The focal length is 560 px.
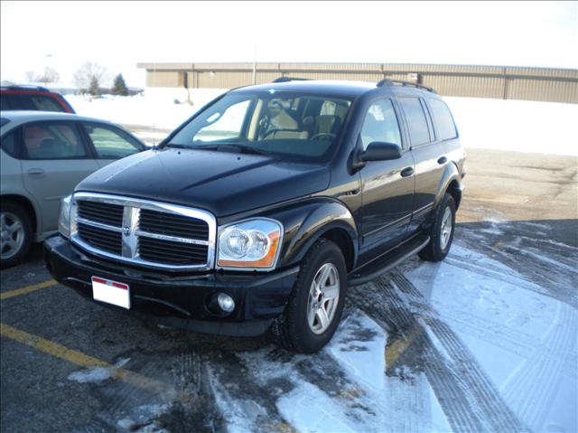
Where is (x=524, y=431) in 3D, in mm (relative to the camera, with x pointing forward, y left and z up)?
(3139, -1314, -1201)

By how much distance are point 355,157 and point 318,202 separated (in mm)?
670

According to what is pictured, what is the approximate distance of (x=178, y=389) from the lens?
138 inches

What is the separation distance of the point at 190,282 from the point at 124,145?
3.97 metres

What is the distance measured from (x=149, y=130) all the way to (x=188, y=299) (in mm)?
22671

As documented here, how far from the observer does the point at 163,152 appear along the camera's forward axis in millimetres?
4617

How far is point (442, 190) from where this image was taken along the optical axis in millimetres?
6141

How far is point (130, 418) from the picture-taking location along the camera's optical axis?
3.21m

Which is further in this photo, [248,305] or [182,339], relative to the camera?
[182,339]

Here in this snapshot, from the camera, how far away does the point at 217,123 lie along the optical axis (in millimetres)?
5355

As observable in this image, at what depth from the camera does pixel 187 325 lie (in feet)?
11.5

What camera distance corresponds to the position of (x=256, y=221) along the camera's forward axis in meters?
3.46

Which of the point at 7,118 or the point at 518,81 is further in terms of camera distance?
the point at 518,81

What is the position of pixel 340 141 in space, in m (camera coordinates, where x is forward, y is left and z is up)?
(4.34, -0.40, 0.58)

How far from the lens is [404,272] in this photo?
6.01 meters

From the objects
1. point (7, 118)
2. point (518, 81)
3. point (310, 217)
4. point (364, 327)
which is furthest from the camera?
point (518, 81)

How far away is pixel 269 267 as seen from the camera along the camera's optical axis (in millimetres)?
3473

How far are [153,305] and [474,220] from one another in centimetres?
642

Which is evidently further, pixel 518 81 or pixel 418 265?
pixel 518 81

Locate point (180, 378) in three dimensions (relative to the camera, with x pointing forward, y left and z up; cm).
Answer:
(365, 71, -105)

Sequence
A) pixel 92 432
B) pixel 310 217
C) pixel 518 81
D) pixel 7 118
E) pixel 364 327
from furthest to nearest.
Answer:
pixel 518 81 → pixel 7 118 → pixel 364 327 → pixel 310 217 → pixel 92 432

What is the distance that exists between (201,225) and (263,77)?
48327mm

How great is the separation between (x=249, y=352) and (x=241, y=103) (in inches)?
93.4
